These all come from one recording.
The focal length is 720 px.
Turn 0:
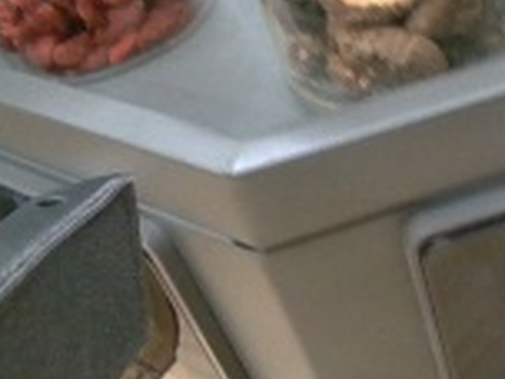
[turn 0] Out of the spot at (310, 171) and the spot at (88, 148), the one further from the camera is the spot at (88, 148).
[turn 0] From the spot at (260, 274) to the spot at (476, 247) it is 43 mm.
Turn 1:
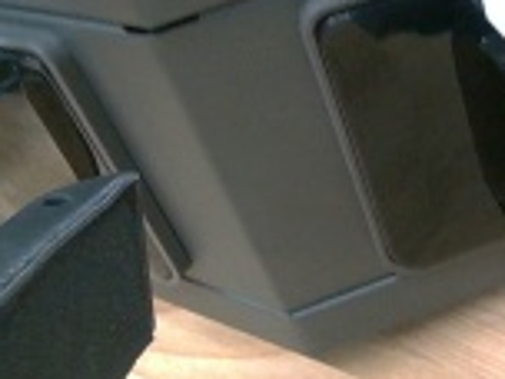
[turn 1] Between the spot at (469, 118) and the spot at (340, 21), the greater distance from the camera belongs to the spot at (469, 118).
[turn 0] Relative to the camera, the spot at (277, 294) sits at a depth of 150 mm.
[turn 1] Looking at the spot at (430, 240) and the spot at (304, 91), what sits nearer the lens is the spot at (304, 91).
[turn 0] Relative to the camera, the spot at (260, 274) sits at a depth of 148 mm.
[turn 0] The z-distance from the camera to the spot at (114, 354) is 91 mm.
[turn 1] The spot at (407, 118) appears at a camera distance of 155 mm.
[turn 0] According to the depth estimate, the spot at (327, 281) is 149 mm from the camera.
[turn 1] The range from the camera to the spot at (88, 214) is 86 mm.
